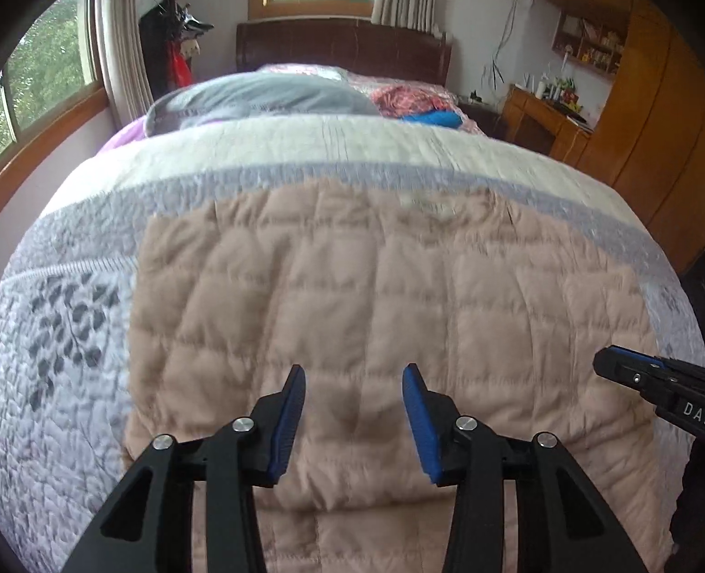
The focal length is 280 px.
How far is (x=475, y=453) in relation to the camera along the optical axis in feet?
0.20

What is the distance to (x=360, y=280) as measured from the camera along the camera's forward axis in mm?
190

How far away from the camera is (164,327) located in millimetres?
156

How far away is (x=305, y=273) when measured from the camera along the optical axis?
18.9 centimetres

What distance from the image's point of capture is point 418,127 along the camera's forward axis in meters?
0.44

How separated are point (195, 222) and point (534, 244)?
329 millimetres

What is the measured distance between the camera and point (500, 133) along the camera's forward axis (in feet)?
6.79

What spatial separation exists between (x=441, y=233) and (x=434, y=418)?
0.20 m

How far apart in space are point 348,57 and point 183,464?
2.48 metres

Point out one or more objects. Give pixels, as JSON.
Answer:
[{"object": "tan quilted jacket", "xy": [376, 299]}]

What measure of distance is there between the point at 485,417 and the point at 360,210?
0.621 ft

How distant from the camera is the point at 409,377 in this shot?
0.11 meters

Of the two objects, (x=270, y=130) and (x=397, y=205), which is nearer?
(x=397, y=205)

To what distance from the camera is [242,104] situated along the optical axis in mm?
591

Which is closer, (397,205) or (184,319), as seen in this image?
(184,319)

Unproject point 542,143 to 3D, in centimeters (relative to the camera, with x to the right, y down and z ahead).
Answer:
(155.2, -120.2, 169.5)

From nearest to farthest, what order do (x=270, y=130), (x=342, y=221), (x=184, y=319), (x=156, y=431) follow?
(x=156, y=431) < (x=184, y=319) < (x=342, y=221) < (x=270, y=130)

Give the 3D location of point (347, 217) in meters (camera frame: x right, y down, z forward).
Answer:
(-0.004, -0.058, 0.231)
